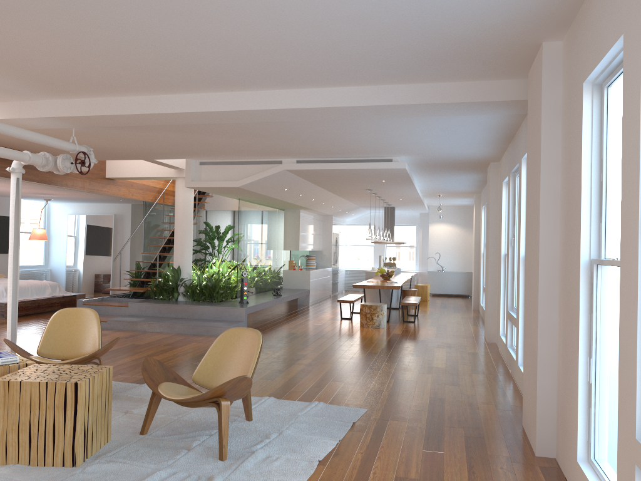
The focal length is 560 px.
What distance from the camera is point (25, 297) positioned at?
10476mm

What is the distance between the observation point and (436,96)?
15.6 ft

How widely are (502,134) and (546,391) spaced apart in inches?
138

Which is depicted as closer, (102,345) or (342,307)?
(102,345)

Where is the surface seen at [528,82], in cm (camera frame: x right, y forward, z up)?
(171, 458, 130)

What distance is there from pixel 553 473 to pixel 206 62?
3780mm

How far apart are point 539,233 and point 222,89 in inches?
119

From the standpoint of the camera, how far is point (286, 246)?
1332 centimetres

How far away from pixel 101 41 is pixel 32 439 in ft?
8.82

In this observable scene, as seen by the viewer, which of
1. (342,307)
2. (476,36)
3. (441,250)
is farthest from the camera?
(441,250)

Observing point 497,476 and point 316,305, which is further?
point 316,305

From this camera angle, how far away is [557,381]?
3.70 m

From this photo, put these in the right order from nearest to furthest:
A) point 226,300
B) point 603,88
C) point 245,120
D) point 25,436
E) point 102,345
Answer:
point 603,88 < point 25,436 < point 245,120 < point 102,345 < point 226,300

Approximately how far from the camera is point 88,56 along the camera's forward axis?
426 cm

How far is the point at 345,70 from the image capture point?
446 cm

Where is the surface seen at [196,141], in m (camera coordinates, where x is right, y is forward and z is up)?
(-1.60, 7.16, 1.28)

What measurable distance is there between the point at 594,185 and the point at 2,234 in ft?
41.9

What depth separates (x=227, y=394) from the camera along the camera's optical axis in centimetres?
368

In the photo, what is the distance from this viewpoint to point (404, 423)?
4386 millimetres

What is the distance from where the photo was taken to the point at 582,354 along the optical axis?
3.11m

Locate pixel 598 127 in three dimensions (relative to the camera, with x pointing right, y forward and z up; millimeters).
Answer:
(1553, 3105, 632)

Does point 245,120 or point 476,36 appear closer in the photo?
point 476,36

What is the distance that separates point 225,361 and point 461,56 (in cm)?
287
